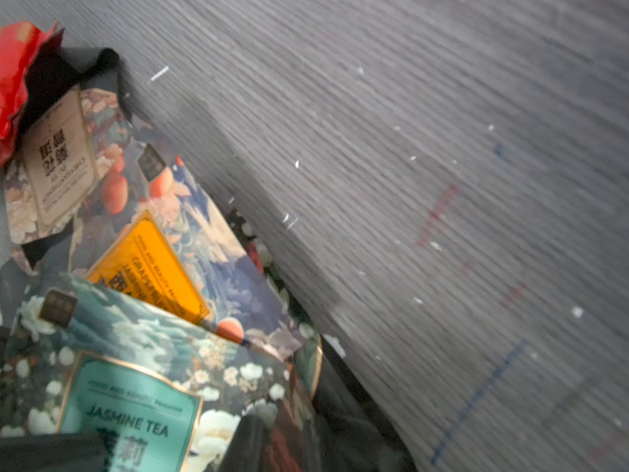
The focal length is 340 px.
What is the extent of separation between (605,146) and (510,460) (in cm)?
7.5

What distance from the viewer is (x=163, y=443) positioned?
8.5 cm

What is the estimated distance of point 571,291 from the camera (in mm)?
87

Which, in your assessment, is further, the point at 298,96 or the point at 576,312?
the point at 298,96

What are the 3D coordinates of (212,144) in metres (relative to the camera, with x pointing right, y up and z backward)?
(-0.037, 0.030, -0.116)

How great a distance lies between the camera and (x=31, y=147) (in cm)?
12.8

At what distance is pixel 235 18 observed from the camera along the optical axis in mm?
118

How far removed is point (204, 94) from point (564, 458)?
14.3 cm

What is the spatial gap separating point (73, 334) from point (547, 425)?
124 millimetres

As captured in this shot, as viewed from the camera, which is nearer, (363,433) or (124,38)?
(363,433)

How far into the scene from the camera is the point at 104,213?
103mm

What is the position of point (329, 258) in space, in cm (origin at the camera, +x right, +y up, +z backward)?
(0.4, -0.7, -10.3)

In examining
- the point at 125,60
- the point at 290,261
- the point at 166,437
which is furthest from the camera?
the point at 125,60

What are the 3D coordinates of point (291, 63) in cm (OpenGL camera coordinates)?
(-0.8, 5.3, -11.1)

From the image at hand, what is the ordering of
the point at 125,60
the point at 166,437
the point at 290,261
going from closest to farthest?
the point at 166,437 → the point at 290,261 → the point at 125,60

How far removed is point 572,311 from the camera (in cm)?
8.7

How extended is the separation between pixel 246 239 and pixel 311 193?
2.4cm

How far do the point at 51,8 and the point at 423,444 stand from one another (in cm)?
21.4

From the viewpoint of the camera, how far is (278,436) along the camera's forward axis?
0.086m

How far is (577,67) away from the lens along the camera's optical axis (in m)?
0.091

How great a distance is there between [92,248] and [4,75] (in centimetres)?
7.5

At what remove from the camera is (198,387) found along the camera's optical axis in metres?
0.087

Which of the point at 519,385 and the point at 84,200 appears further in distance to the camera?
the point at 84,200
